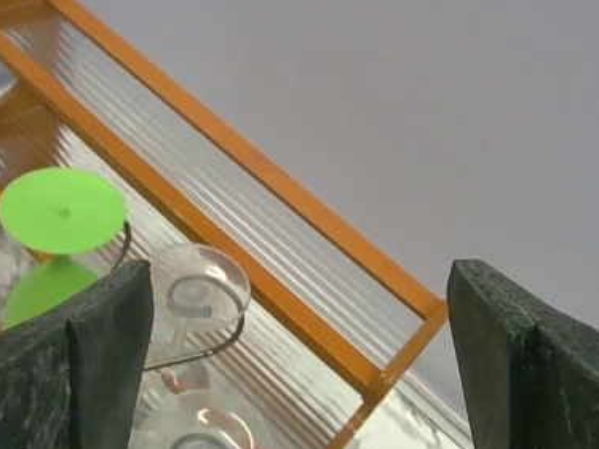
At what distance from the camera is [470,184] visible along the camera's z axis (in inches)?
24.29

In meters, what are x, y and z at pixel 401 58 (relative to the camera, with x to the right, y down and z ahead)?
(0.100, -0.162, 0.602)

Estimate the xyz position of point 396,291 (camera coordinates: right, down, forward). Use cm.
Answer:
(7.5, 5.1, 47.9)

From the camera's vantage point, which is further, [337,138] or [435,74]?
[337,138]

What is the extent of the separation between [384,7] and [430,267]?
0.288 meters

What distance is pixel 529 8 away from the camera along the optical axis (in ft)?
1.635

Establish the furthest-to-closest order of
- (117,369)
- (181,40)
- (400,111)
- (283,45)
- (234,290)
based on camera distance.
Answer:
1. (181,40)
2. (283,45)
3. (400,111)
4. (234,290)
5. (117,369)

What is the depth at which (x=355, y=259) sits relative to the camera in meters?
0.489

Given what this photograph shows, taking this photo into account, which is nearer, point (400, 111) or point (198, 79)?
point (400, 111)

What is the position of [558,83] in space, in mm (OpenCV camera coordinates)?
(217, -118, 512)

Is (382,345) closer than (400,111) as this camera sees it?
Yes

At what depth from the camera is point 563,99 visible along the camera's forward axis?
1.691ft

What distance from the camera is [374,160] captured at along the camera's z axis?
2.249 ft

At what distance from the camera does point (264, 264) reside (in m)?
0.494

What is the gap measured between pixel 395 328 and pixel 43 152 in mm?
479

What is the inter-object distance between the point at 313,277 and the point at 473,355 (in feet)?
1.201

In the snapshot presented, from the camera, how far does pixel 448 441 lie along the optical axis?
74.0cm

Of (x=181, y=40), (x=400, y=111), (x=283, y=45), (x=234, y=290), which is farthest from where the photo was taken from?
(x=181, y=40)

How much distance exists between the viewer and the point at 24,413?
0.086m

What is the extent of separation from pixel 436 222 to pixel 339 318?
23.5 cm

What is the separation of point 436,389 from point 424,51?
414 mm

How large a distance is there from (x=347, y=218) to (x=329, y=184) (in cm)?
4.5

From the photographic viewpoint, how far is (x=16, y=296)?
17.61 inches
